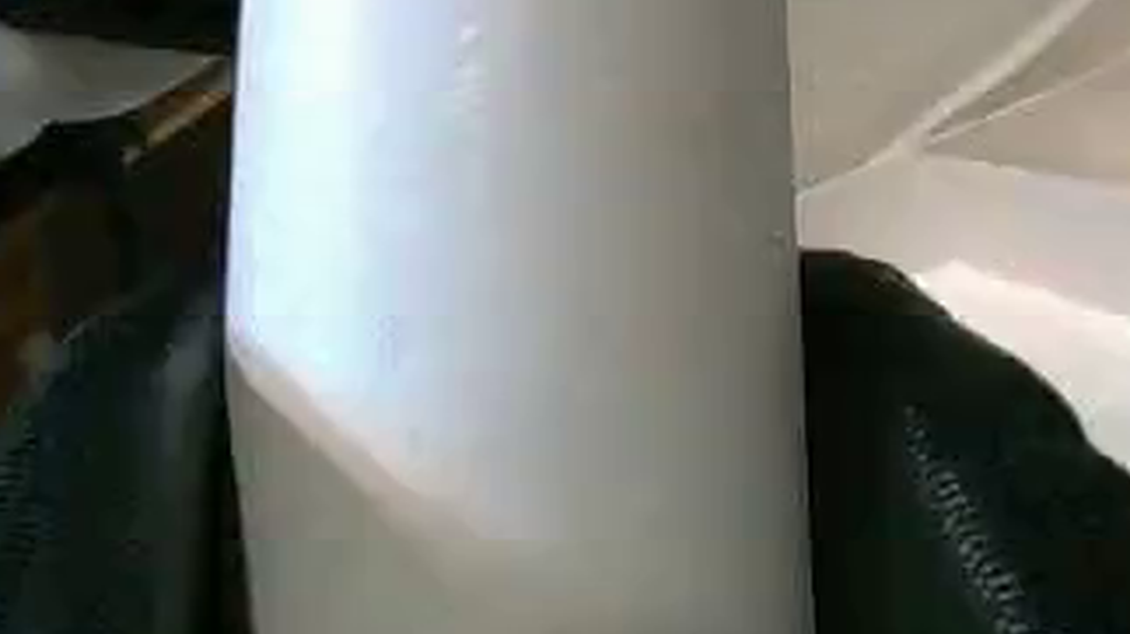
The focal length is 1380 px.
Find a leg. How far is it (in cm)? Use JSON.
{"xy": [519, 236], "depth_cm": 8.3}
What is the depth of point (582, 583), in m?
0.078
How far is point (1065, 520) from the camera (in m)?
0.072
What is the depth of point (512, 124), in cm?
8.4
